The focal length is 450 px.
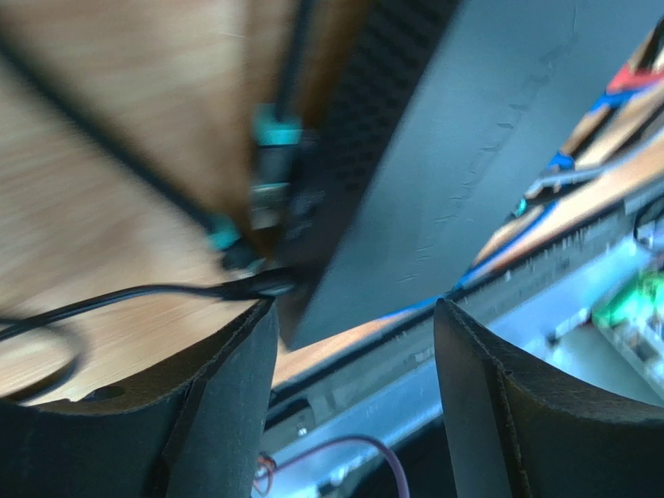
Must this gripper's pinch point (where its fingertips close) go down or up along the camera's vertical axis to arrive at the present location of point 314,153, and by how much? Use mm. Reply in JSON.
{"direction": "up", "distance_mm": 51}

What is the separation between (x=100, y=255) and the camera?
143mm

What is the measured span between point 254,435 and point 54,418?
8.1 cm

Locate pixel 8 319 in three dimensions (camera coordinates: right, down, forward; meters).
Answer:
(-0.100, 0.022, 0.144)

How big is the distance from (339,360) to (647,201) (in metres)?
0.368

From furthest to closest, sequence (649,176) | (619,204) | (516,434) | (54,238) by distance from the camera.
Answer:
(619,204) → (649,176) → (54,238) → (516,434)

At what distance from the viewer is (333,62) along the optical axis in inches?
5.16

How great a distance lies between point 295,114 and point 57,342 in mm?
117

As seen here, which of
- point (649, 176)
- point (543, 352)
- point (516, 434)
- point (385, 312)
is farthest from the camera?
point (543, 352)

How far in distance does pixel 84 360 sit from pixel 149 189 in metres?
0.088

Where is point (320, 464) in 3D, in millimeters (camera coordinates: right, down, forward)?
(-15, 292, 605)

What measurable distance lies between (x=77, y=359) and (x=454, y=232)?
0.156 metres

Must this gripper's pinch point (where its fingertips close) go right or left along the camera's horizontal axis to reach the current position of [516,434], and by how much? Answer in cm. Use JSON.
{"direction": "right", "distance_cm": 2.2}

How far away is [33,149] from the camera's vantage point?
0.108 metres

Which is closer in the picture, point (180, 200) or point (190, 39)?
point (190, 39)

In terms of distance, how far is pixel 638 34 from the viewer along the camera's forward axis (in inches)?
5.73

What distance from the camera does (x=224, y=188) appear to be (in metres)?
0.148

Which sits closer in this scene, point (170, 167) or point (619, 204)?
point (170, 167)

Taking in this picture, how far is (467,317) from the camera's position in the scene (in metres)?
0.121

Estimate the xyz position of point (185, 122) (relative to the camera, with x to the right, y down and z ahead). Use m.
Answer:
(-0.039, -0.034, 0.123)

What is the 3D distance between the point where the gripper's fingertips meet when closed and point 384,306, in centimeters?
5.4

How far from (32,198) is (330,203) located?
79 mm

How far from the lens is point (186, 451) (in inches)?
2.80

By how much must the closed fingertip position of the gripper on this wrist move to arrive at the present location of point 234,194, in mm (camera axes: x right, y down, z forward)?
(-40, -39, 3)

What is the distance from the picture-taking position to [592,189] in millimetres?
344

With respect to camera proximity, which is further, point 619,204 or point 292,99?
point 619,204

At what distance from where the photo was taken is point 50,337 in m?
0.160
